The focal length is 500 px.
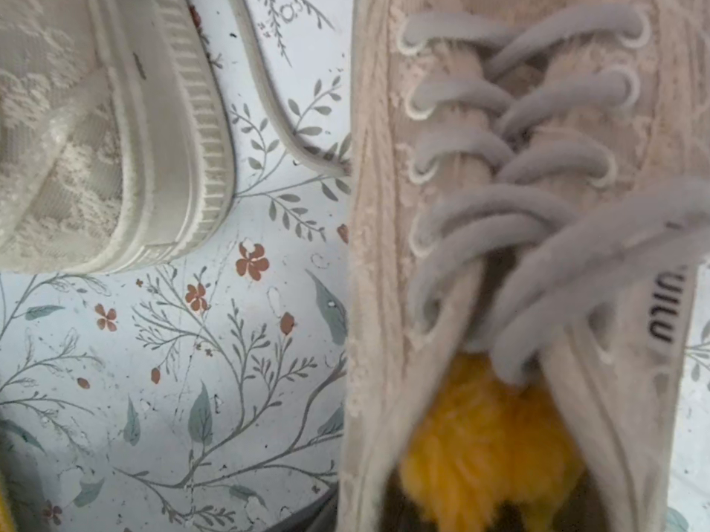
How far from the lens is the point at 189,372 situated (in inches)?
10.39

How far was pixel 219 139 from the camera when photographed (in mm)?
211

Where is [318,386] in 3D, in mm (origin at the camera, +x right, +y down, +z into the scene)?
(-13, 48, 231)

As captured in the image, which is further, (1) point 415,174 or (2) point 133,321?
(2) point 133,321

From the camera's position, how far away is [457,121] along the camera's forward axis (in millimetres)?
96

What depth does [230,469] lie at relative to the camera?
0.882 ft

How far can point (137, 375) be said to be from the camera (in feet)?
0.918

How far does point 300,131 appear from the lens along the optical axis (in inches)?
7.97

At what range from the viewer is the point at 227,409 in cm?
25.9

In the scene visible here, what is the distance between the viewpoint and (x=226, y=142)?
21.4cm

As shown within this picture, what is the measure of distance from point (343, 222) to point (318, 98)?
0.150 ft

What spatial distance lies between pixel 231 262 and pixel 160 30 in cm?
9.0

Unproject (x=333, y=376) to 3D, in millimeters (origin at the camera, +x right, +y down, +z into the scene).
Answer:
(-7, 44, 226)

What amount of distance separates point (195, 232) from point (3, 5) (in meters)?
0.087

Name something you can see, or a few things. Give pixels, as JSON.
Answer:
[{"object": "orange furry insole", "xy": [479, 444]}, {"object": "beige sneaker", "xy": [527, 96]}]

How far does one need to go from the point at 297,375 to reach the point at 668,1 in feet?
0.639

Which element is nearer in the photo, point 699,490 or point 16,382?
point 699,490

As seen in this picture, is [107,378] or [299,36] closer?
[299,36]
